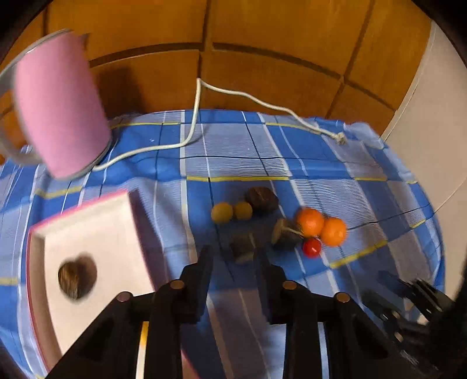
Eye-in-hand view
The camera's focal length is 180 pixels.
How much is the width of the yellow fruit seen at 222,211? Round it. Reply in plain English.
The span of the yellow fruit seen at 222,211 from edge to edge is 1 inch.
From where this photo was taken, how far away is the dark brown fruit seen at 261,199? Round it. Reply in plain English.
Seen from the camera, the dark brown fruit seen at 261,199 lies at a depth of 9 inches.
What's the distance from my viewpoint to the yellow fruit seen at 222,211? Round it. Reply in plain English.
The range from the camera to the yellow fruit seen at 222,211 is 8 inches.
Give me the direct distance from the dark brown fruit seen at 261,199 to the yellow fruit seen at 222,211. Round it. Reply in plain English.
distance from the dark brown fruit seen at 261,199 to the yellow fruit seen at 222,211 is roughly 2 inches
